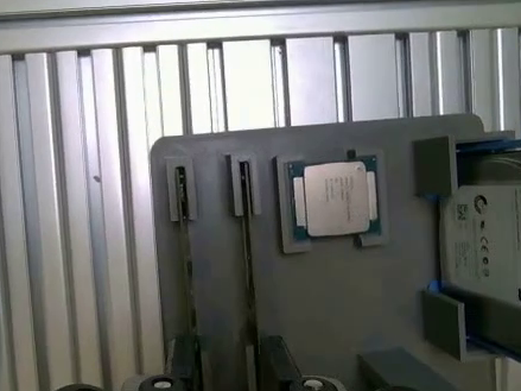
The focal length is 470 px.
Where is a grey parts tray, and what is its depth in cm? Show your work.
Pixel: (341, 297)
Endpoints: (160, 276), (437, 263)
Apparent size = √((437 - 160)² + (276 - 263)²) = 277 px
Real size ≈ 17.4 cm
Distance = focal length · real size / apparent size = 470 · 17.4 / 277 = 29.5 cm
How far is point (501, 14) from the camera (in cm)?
29.6
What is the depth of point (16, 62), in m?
0.291
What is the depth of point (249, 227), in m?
0.279
